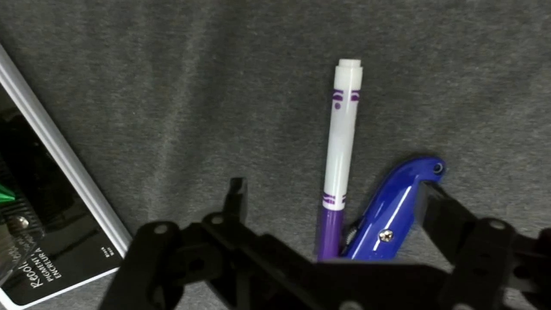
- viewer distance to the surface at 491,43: 18.7 centimeters
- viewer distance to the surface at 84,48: 19.5 centimeters
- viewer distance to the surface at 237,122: 20.5 centimeters
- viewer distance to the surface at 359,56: 19.1 centimeters
